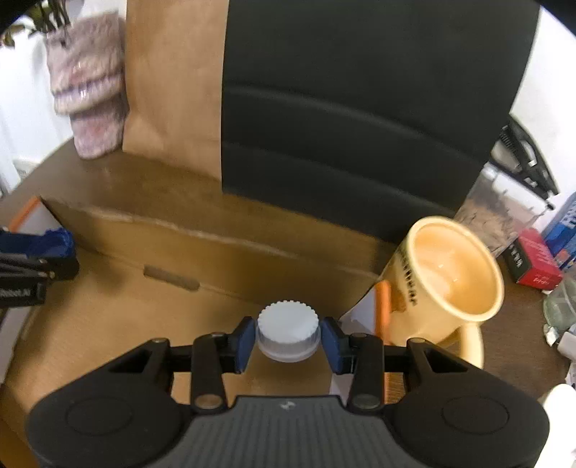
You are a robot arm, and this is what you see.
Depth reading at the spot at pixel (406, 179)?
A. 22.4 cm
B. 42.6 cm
A
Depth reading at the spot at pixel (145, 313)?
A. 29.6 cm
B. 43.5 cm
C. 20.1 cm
C
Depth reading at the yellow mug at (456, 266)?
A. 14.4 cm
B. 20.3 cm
B
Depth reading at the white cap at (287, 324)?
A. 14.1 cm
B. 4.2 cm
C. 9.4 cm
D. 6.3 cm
A
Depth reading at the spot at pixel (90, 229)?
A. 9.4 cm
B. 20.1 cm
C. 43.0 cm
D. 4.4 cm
B
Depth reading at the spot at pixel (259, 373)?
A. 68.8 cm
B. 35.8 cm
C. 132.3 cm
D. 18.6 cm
D
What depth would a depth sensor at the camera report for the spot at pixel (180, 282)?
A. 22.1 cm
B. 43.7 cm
A
